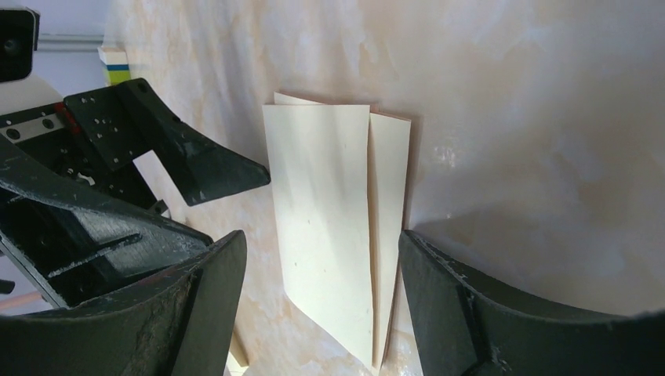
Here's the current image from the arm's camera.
**How far from the tips of my gripper is the whiter sheet at (317, 135)? Measure in cm. No need to be exact. Leave out the unit.**
6

